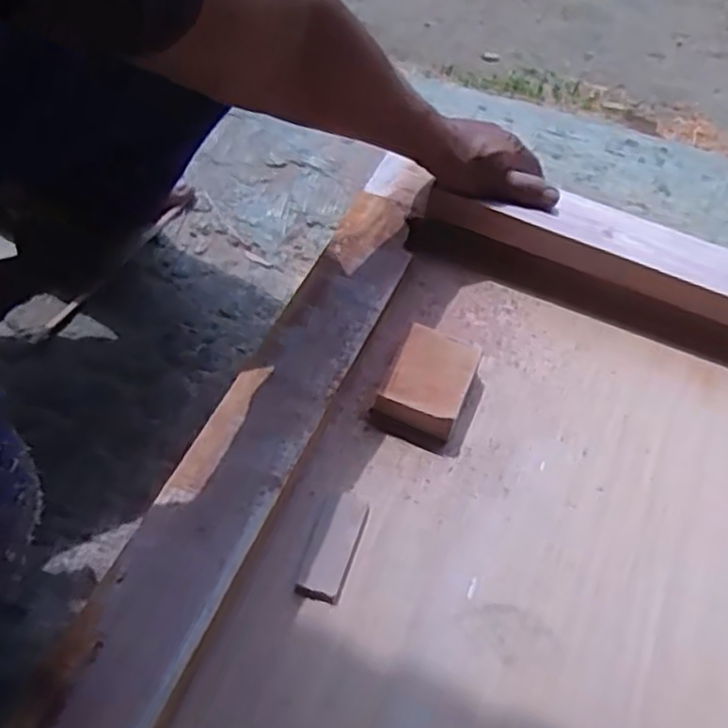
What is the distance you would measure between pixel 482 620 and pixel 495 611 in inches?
0.45

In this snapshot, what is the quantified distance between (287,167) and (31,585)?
1.741ft

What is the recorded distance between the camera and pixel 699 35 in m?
1.351

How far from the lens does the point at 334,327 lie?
583 mm

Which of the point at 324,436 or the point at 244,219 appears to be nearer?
the point at 324,436

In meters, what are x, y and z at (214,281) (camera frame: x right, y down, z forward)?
(-0.157, -0.087, 0.736)

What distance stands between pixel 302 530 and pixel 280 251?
358mm

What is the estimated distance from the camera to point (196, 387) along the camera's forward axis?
2.155ft

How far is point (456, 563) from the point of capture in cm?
50.4

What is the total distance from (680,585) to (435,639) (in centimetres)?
18.9

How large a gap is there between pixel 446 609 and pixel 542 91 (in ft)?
3.054

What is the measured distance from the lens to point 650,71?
124.9 cm

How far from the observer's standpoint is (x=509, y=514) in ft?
1.738

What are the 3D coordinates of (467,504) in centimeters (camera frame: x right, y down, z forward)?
(7.9, 10.7, 53.3)

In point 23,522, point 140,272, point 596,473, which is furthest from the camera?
point 140,272

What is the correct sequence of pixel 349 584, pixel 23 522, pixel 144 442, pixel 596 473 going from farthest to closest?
pixel 144 442 → pixel 596 473 → pixel 349 584 → pixel 23 522

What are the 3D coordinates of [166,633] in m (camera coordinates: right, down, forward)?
(-0.122, 0.167, 0.432)

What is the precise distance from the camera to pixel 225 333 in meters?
0.694

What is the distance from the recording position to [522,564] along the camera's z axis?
508 millimetres

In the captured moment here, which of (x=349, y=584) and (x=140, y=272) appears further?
(x=140, y=272)

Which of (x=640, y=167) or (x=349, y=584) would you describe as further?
(x=640, y=167)

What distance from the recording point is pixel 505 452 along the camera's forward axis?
0.563 metres

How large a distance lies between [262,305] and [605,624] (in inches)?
17.02
